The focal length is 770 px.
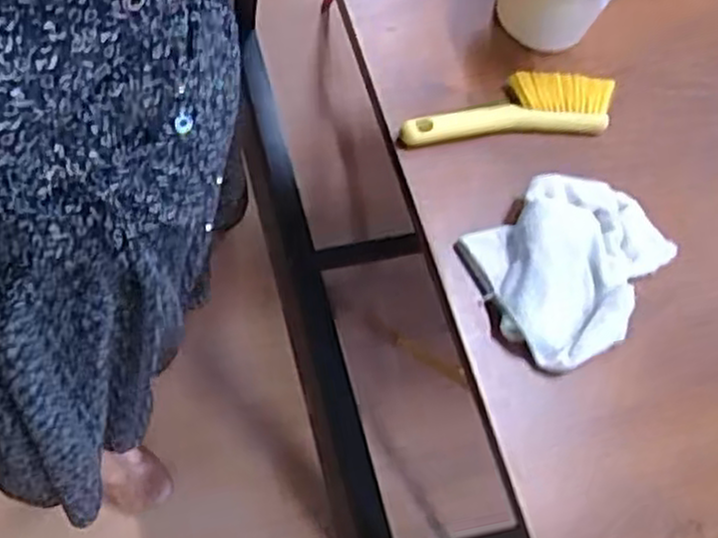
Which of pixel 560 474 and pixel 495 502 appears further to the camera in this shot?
pixel 495 502

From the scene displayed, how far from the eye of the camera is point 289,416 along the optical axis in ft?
4.464

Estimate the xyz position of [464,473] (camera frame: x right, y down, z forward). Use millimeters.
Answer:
(175, 342, 1300)

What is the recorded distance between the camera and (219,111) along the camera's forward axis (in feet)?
1.631

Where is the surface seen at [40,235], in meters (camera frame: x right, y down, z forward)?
(-0.164, -0.018, 0.386)

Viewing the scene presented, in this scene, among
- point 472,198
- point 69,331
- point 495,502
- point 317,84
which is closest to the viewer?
point 69,331

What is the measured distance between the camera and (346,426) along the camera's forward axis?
134.5cm

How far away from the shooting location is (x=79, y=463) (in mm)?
689

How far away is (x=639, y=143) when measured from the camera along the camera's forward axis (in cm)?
85.2

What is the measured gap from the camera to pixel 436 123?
77.4 cm

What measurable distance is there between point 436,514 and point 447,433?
0.136 m

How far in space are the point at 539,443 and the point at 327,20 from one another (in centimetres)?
127.1

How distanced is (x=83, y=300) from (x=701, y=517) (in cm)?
55.2

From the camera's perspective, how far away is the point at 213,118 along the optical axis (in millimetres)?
491

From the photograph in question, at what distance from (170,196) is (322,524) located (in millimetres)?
947

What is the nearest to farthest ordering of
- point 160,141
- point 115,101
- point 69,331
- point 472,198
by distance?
point 115,101 → point 160,141 → point 69,331 → point 472,198

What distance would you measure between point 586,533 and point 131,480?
2.656ft

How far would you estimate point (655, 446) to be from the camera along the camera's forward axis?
723mm

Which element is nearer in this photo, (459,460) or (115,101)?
(115,101)

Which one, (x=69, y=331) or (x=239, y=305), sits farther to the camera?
(x=239, y=305)

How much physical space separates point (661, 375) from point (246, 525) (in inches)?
30.85

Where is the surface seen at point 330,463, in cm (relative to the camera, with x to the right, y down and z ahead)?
(-5.1, 33.7, 133.2)

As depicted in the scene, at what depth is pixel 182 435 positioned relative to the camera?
131.7 cm
